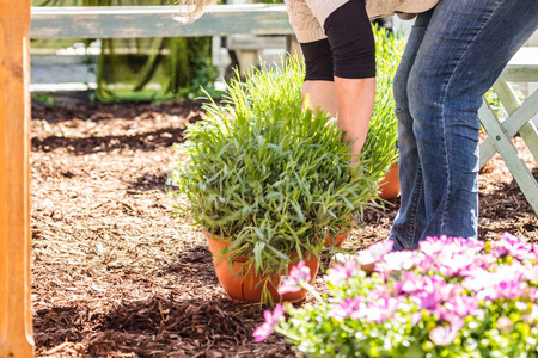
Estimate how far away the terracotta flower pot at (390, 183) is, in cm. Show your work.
Edge pixels: (392, 164), (392, 199)
Actual size ≈ 10.1 cm
Size in the image = 199 - 164 = 35 px
Focal length ≈ 1410 px
Distance from the camera = focal length × actual size / size in the image = 1410 × 10.1 / 35 = 406.9 cm
